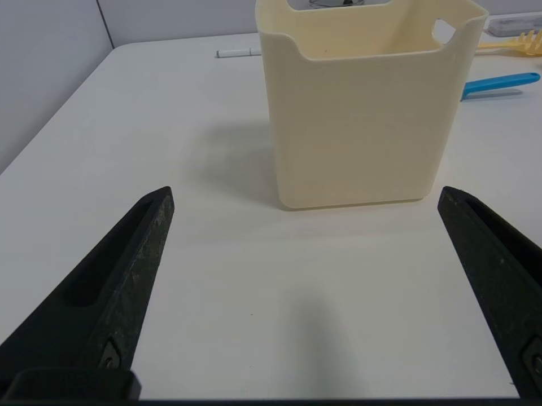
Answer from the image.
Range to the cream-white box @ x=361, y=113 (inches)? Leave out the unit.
8.6
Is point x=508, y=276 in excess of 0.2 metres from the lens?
No.
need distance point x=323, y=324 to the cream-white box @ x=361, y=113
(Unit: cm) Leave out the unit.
12.5
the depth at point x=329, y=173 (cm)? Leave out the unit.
24.9
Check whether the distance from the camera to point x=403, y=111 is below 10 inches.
Yes.
